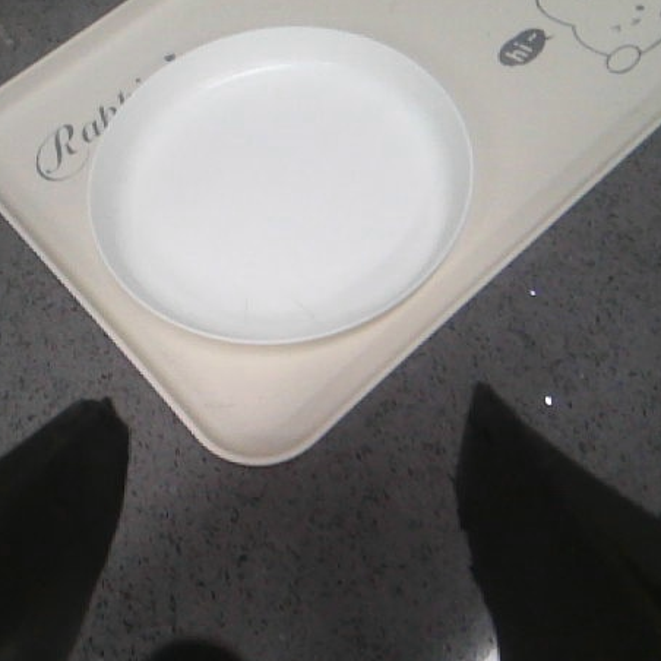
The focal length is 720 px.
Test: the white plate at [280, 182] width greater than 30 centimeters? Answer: no
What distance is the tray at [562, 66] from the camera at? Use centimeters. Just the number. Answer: 37.5
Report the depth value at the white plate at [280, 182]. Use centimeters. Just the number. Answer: 36.0
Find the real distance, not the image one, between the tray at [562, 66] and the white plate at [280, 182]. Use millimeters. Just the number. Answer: 160
